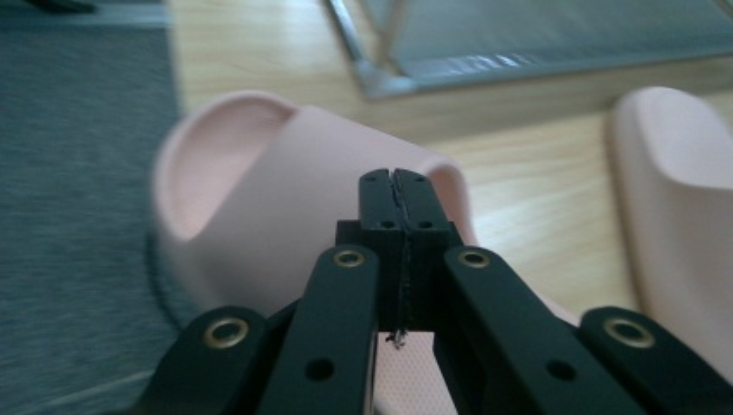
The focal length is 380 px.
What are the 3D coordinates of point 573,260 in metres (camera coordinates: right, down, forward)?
(0.126, 0.032, 0.227)

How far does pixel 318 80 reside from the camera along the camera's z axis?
251 millimetres

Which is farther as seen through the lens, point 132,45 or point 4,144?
point 132,45

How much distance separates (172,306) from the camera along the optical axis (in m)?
0.761

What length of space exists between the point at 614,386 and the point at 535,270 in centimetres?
18.3

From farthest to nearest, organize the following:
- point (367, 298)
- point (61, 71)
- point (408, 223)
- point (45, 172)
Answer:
point (61, 71) > point (45, 172) > point (408, 223) > point (367, 298)

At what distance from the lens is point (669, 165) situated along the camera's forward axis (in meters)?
0.241

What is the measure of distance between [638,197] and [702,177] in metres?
0.046

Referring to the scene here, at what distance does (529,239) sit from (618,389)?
0.192 m

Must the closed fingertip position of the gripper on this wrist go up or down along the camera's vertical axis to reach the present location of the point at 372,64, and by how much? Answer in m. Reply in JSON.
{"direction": "up", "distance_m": 0.084}

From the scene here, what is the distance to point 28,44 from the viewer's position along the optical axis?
96.3cm

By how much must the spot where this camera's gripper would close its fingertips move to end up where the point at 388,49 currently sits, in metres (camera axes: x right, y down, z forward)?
(0.008, -0.089, 0.113)

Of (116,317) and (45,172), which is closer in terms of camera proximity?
(116,317)

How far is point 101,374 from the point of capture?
0.686 meters

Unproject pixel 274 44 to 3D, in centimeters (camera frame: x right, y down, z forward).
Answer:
(-6.4, -11.3, 25.7)

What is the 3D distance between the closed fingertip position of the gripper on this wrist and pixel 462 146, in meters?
0.159

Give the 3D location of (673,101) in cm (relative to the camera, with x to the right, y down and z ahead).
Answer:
(22.7, -7.9, 27.5)

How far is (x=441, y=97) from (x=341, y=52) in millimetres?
78

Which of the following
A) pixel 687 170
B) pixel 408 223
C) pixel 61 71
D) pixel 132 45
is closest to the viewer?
pixel 408 223

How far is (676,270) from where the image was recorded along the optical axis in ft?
0.681

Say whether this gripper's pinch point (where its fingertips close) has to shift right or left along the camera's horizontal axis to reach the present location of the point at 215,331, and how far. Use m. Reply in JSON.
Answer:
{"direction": "left", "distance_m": 0.029}

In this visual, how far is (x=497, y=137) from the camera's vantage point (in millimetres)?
262

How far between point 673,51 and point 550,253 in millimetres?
290

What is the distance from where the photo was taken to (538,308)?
0.206ft

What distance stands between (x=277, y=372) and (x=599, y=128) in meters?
0.317

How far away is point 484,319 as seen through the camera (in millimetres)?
61
